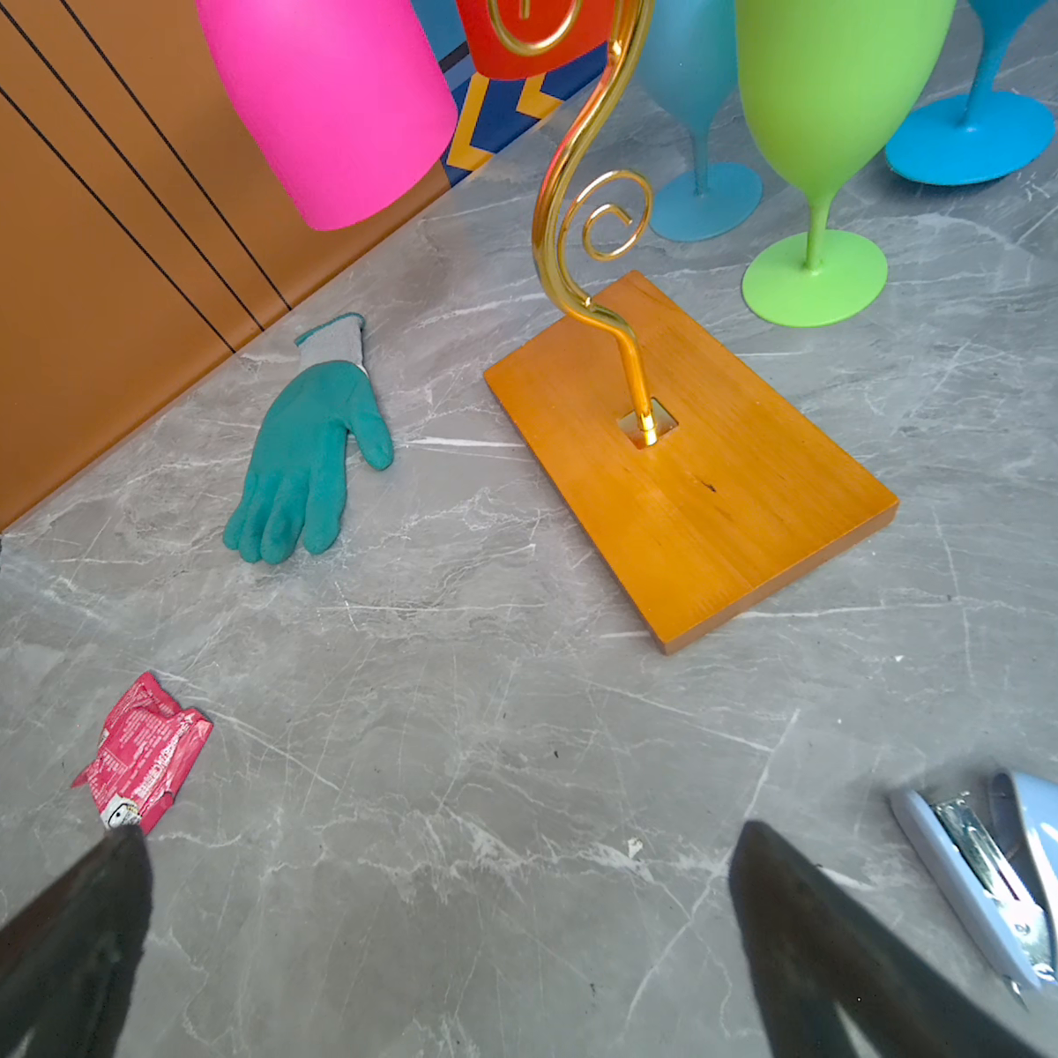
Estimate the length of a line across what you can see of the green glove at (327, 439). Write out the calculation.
Real size ≈ 16.6 cm
Edges: (275, 562), (360, 365)
Apparent size = √((360 − 275)² + (562 − 365)²) = 215 px
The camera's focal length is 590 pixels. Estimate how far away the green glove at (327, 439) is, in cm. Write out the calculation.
Distance = focal length × real size ÷ apparent size = 590 × 16.6 ÷ 215 = 45.6 cm
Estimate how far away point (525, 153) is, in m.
0.550
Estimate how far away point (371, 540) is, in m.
0.403
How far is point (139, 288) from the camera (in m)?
0.551
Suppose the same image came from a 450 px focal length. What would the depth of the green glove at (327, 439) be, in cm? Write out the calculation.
Distance = focal length × real size ÷ apparent size = 450 × 16.6 ÷ 215 = 34.7 cm
